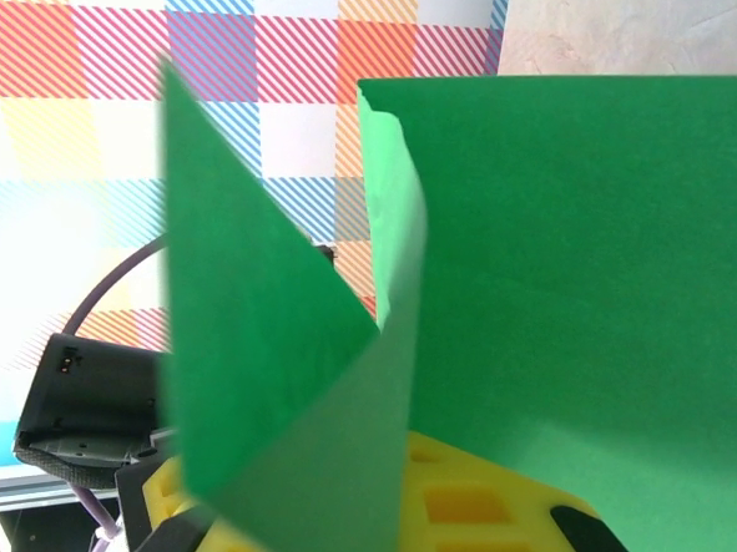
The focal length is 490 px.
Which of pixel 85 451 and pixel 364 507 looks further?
pixel 85 451

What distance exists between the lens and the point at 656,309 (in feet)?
0.481

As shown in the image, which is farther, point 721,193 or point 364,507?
point 721,193

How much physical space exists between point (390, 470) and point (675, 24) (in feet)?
1.070

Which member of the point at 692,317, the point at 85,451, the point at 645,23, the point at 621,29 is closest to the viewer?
the point at 692,317

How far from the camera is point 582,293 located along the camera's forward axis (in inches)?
5.90

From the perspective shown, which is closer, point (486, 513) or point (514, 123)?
point (486, 513)

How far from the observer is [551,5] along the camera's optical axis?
40.4 centimetres

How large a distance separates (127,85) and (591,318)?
52.9 centimetres

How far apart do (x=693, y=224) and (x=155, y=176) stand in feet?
1.790

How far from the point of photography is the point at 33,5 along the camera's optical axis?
18.31 inches

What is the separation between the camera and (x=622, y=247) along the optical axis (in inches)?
5.88

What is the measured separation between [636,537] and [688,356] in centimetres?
5.6

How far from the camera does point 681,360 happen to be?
14.4cm

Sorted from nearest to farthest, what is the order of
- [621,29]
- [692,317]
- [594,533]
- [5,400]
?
[594,533]
[692,317]
[621,29]
[5,400]

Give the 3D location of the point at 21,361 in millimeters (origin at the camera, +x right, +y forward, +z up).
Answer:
(-445, 630, -110)

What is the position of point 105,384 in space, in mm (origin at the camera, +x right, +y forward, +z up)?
(-125, 234, -52)

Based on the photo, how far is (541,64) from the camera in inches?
16.67

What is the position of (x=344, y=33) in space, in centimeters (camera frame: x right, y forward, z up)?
(-2.6, 52.7, 26.4)

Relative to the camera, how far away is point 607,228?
15.1 centimetres

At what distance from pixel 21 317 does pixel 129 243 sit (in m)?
0.166

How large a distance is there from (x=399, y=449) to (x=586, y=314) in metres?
0.096

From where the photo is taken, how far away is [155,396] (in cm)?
24.2
